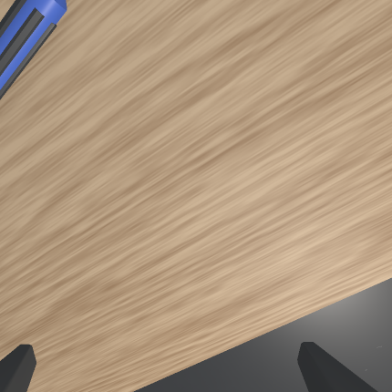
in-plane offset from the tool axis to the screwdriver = left 6.6 cm, then up 10.3 cm
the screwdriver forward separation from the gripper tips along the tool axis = 5.5 cm
